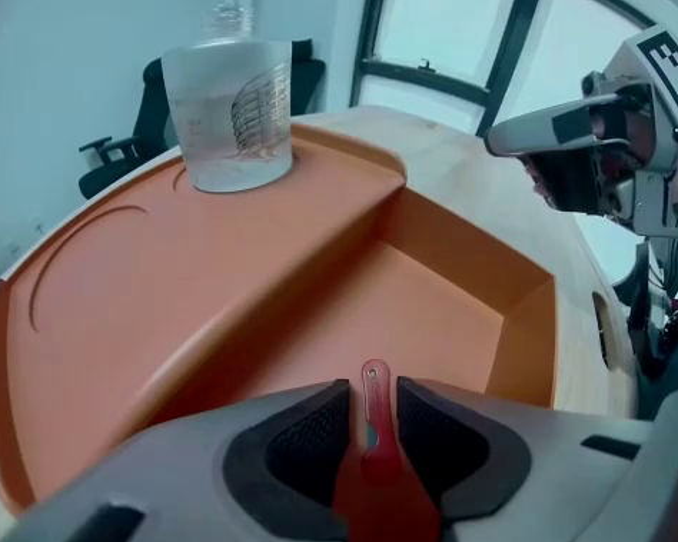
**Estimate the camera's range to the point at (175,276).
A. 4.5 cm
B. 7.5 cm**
B

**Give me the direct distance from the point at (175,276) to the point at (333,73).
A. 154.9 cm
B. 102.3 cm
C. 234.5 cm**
A

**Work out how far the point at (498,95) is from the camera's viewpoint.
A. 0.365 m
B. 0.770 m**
B

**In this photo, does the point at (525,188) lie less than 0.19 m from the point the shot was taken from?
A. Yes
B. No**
B

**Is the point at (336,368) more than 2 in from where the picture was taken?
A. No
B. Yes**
B

